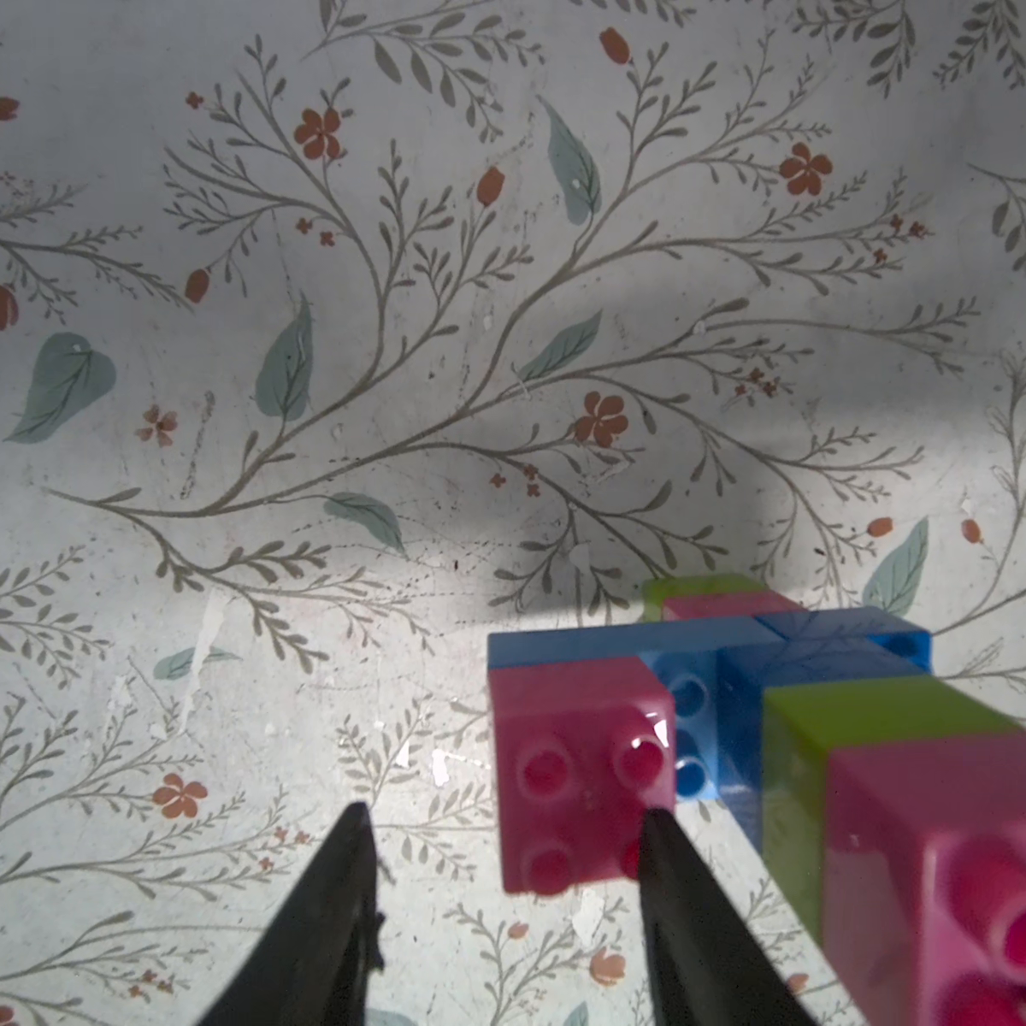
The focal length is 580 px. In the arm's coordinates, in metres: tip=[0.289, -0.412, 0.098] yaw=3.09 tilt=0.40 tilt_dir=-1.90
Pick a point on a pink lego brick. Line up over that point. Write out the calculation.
Pink lego brick: pixel (579, 717)
Spot straight below the gripper: (525, 837)
Error right in the image ≈ 0.009 m
Error up in the image ≈ 0.018 m
Image right, in the arm's axes = (cos(yaw), sin(yaw)) = (cos(3.09), sin(3.09)) = (-0.999, 0.052)
Image up, in the arm's axes = (-sin(yaw), cos(yaw)) = (-0.052, -0.999)
Move = error right * image right + error up * image up = 0.009 * (-0.999, 0.052) + 0.018 * (-0.052, -0.999) = (-0.010, -0.018) m
Goal = tip + move = (0.289, -0.412) + (-0.010, -0.018) = (0.279, -0.430) m
Length of the move = sqrt((-0.010)^2 + (-0.018)^2) = 0.021 m
Already lined up (within 0.02 m)? 0.021 >= 0.02, so no
